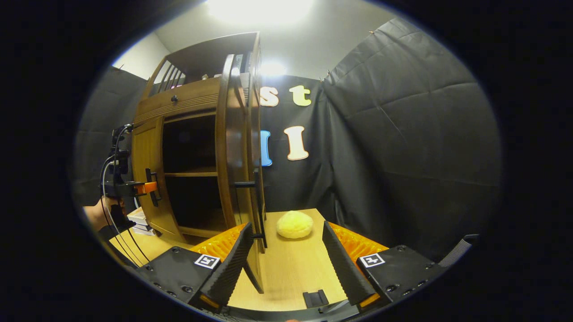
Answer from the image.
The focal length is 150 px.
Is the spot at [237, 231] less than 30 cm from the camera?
yes
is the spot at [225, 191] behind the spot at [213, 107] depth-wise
no
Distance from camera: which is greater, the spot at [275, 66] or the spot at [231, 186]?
the spot at [275, 66]
